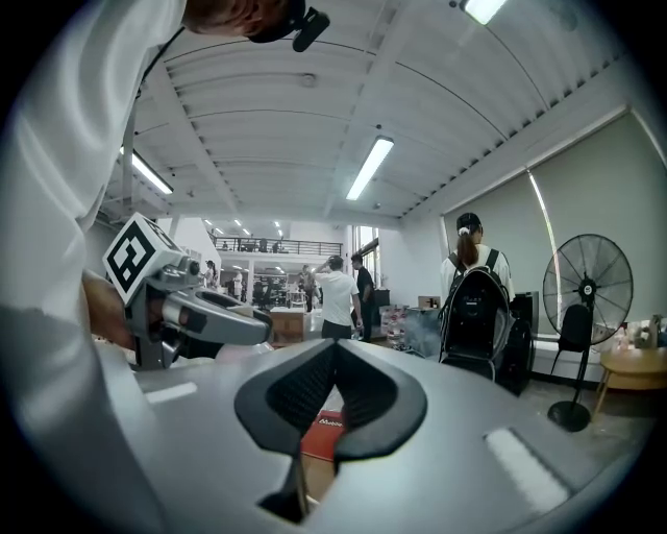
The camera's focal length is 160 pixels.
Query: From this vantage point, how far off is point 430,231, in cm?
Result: Looks like 279.1 cm.
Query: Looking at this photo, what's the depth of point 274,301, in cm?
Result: Looks like 434.7 cm.
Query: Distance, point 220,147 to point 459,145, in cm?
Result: Around 310.6 cm, point to point.
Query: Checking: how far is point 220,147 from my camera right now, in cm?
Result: Roughly 150.5 cm from the viewpoint.
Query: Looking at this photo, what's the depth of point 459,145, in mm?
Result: Around 1441 mm.
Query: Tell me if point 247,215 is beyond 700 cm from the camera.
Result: nope
